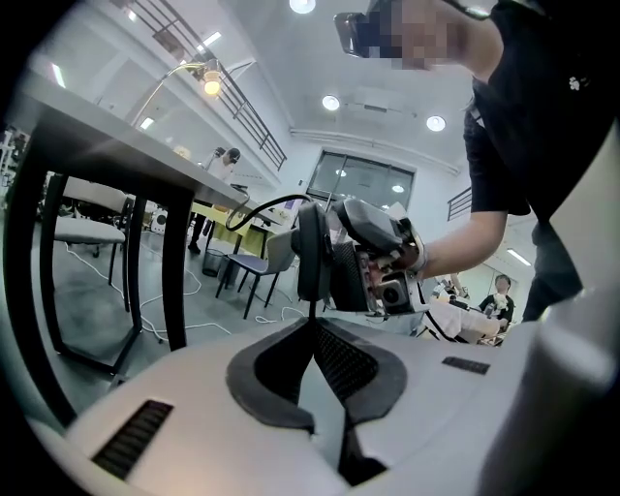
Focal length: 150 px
Prompt: Which has the larger depth value, pixel (216, 230) or pixel (423, 130)? Tell me briefly.
Response: It's pixel (423, 130).

Prompt: distance camera pixel (439, 233)
Tell me briefly.
Response: The depth is 11.8 feet.

Prompt: I'd like the distance from the camera to pixel (253, 308). Tell me briefly.
Response: Roughly 4.0 feet from the viewpoint.

Prompt: Please tell me the depth of pixel (199, 209) as seen from the camera. Tell me briefly.
Response: Roughly 4.8 feet.

Prompt: distance camera pixel (395, 136)
Tell me briefly.
Response: That's 11.9 feet.

Prompt: How far is pixel (216, 230) from pixel (284, 229)? Tell me briefly.
Response: It's about 9.2 feet.

Prompt: Tell me how far into the scene pixel (284, 229) sits, measured from the camera. Tell me briefly.
Response: About 15.6 feet.

Prompt: Estimate the real-world distance between pixel (395, 136) and pixel (423, 130). Tell me briefly.
Response: roughly 3.0 feet

